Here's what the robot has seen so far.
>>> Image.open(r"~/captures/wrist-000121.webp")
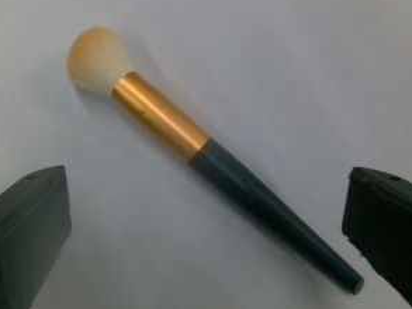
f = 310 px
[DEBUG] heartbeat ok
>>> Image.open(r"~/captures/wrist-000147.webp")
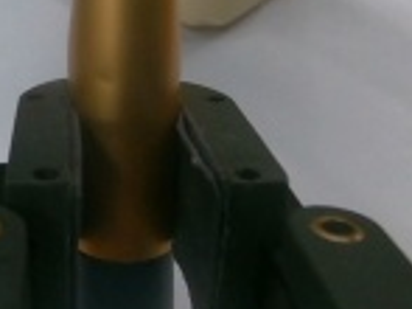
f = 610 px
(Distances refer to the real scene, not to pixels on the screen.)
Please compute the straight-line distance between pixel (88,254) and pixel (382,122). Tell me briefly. roughly 7 inches
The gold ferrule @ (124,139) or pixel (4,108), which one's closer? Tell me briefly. The gold ferrule @ (124,139), by the look of it.
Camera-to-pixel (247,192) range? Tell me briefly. Depth: 3 inches.
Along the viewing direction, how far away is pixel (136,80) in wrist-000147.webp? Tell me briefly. I'd say 3 inches.
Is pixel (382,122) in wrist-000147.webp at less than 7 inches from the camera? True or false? false
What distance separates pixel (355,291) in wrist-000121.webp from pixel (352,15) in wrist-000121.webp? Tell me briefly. Around 5 inches, point to point.
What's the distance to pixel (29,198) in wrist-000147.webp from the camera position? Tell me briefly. Around 3 inches.
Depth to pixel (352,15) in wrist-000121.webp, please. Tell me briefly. 6 inches or so.
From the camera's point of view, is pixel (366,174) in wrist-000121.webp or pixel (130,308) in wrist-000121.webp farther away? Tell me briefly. The farther one is pixel (130,308) in wrist-000121.webp.
